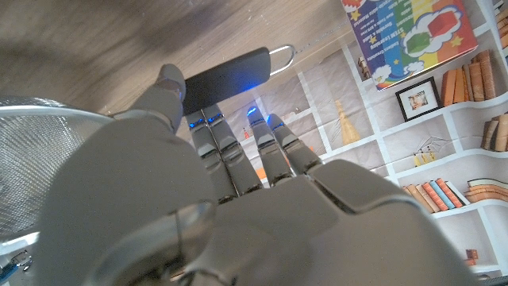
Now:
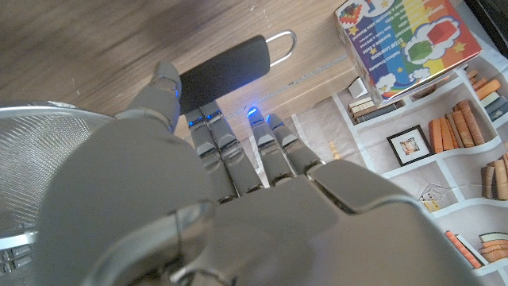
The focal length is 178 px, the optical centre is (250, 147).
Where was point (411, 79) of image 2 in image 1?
[405, 72]
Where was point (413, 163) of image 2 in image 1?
[419, 117]
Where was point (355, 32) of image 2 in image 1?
[357, 18]
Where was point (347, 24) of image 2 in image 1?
[349, 7]
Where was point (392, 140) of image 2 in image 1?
[401, 94]
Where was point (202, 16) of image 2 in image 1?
[204, 38]
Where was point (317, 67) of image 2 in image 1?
[323, 34]
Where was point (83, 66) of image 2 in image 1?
[112, 96]
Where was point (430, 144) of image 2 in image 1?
[440, 97]
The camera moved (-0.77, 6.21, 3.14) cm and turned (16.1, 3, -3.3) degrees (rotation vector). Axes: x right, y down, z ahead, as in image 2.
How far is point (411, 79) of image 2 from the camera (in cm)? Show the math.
Match in image 1: (405, 72)
Lens distortion: small, but non-square pixels can throw off triangulation
Depth by eye ≈ 20.2 cm
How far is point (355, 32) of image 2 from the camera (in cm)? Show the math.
Match in image 1: (357, 18)
Lens distortion: small, but non-square pixels can throw off triangulation
Depth by eye ≈ 22.5 cm
